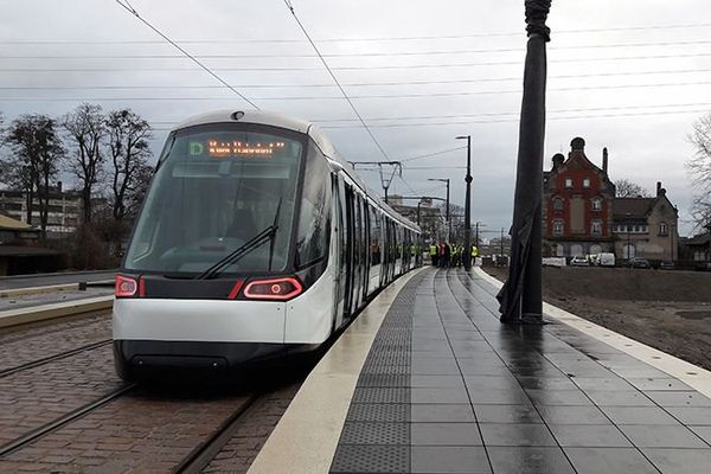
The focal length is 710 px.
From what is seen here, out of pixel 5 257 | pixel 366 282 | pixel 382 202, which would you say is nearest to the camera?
pixel 366 282

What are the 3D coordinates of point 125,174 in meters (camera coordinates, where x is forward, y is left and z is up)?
(63.25, 20.64, 5.57)

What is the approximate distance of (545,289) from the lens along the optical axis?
126ft

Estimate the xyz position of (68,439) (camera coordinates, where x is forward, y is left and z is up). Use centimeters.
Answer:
(593, 241, -169)

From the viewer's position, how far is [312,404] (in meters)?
6.22

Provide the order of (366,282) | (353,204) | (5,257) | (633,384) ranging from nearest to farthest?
(633,384), (353,204), (366,282), (5,257)

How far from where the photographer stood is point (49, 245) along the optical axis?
181 ft

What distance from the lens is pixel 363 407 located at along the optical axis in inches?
243

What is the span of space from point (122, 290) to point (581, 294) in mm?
45657

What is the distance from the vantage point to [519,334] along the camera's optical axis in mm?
10820

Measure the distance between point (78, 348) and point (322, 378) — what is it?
536 centimetres

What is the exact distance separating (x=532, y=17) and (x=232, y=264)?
7215 millimetres

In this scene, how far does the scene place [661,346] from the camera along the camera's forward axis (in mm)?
13781

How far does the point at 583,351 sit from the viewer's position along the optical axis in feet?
30.4

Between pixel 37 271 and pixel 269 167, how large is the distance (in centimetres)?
4915

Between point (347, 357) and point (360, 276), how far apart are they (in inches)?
221

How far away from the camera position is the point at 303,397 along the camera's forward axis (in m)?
6.47

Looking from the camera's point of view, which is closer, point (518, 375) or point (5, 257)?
point (518, 375)

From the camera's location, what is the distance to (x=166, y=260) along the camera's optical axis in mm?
7734

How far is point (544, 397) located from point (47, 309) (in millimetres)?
11455

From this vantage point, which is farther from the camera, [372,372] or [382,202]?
[382,202]

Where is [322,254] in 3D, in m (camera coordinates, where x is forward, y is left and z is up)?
(8.76, 0.40, -0.21)

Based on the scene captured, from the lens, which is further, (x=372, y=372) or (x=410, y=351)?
(x=410, y=351)
